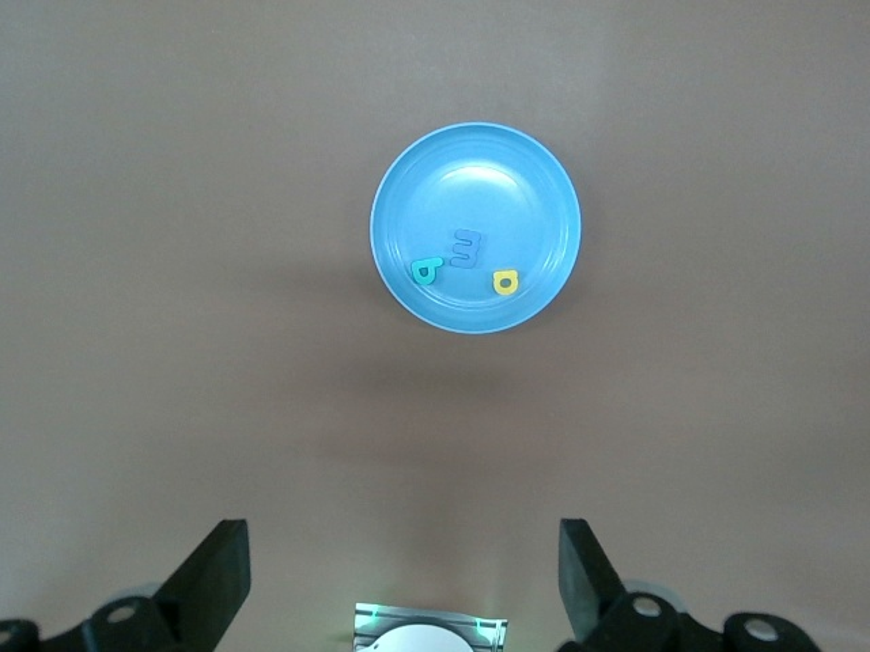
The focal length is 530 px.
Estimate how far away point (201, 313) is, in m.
0.551
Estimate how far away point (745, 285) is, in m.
0.528
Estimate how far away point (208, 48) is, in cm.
47.3
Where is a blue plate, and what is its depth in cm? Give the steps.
Location: (476, 211)
Edge pixels: (428, 322), (522, 134)
Span in the image = √((522 - 428)² + (322 - 134)²) = 210 px
True span ≈ 19.5 cm
Distance from the camera = focal length × true span / span in the image = 530 × 19.5 / 210 = 49.2 cm
